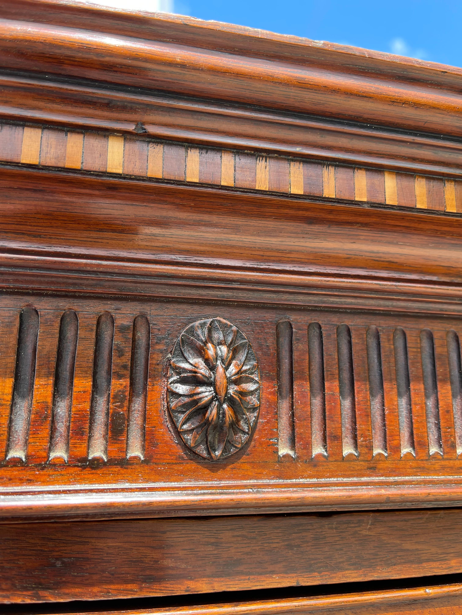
From the lens, point x=101, y=196 is about 36.1 cm away.
The carved oval rosette has a depth from the camera of 37.3 cm.
From the lens, the carved leaf petal at x=188, y=389 is about 37.4 cm away.
By my estimate, the dark stained carving at x=23, y=384 is 35.3 cm from the camera.
The range from the camera to the light wood inlay strip at x=115, y=154 is 35.3 cm.
